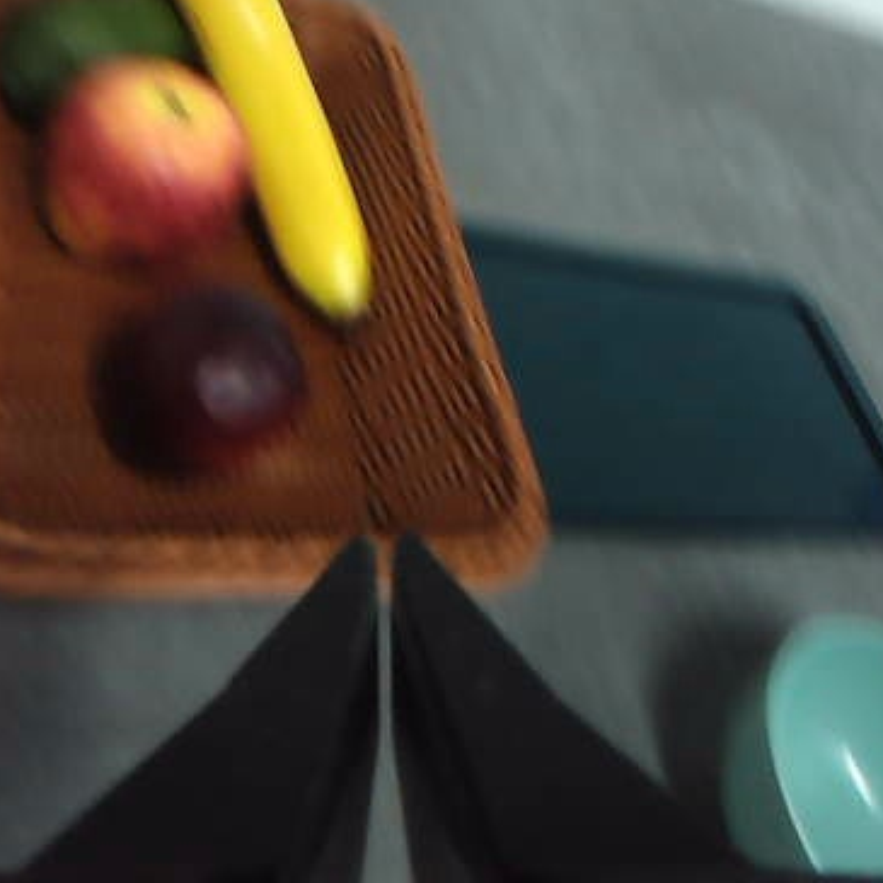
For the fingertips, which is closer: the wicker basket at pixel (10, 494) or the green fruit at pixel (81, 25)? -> wicker basket
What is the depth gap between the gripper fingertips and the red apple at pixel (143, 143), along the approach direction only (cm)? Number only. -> 24.8
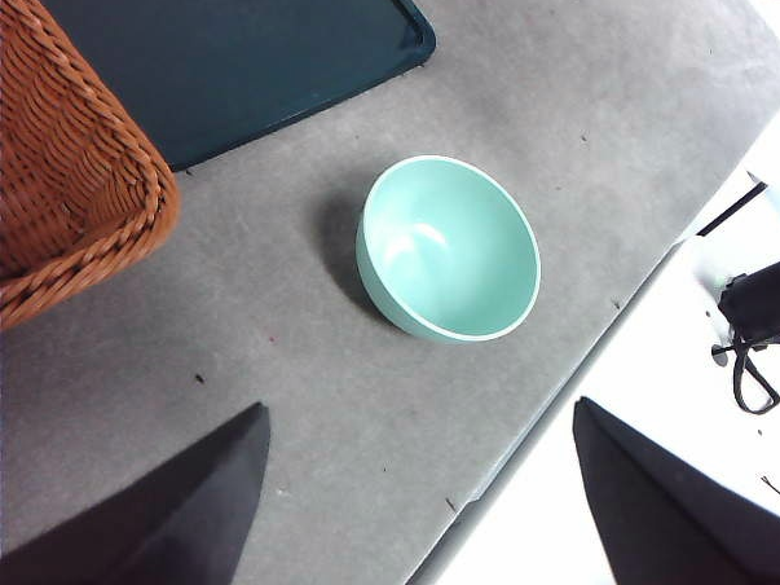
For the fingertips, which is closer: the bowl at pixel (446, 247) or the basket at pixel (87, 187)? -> basket
